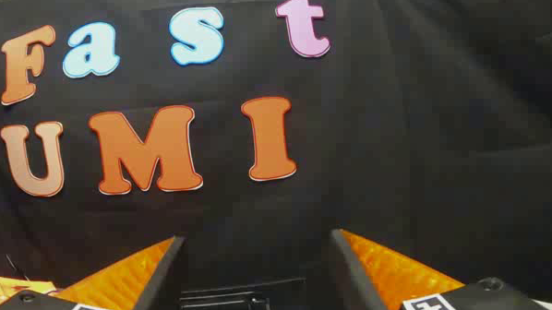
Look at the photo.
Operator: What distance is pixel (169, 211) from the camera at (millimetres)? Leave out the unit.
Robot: 974
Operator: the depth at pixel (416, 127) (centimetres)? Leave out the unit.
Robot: 108.8
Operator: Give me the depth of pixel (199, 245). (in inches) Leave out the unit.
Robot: 39.7
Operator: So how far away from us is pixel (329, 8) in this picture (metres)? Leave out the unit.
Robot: 1.048
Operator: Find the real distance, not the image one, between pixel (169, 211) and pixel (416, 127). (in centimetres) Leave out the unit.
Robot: 99.2
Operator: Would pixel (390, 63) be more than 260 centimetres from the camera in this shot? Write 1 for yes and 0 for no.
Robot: 0
